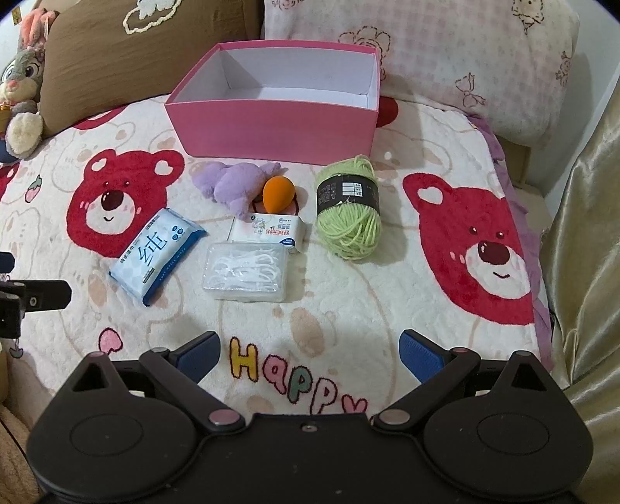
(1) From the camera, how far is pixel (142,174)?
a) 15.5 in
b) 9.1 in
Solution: a
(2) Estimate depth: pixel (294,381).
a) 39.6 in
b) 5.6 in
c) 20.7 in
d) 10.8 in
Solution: d
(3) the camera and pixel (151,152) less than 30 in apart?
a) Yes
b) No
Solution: a
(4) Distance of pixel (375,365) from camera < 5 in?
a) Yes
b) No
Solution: b
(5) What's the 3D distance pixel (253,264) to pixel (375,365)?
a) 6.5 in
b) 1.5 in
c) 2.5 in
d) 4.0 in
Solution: a
